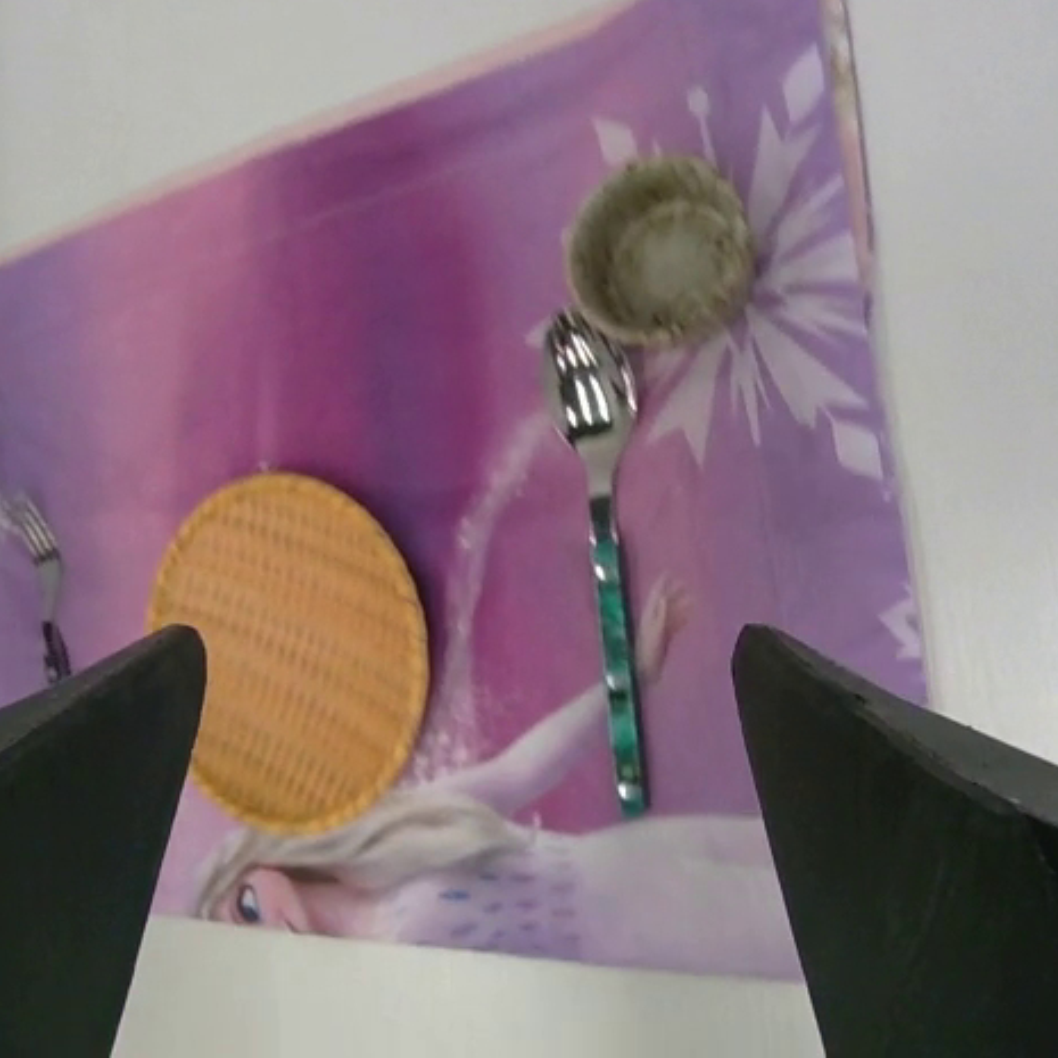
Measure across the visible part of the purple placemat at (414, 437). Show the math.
Physical size ≈ 40.3 cm
Opposite edges: (375, 116), (477, 947)
Size in the image = √((477 − 375)² + (947 − 116)²) = 837 px
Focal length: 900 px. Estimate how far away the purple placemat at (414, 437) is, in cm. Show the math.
Depth = focal length × physical size ÷ size in the image = 900 × 40.3 ÷ 837 = 43.3 cm
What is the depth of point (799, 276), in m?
0.350
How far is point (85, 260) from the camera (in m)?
0.546
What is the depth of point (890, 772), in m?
0.095
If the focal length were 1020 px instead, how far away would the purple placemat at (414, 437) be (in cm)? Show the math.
Depth = focal length × physical size ÷ size in the image = 1020 × 40.3 ÷ 837 = 49.1 cm
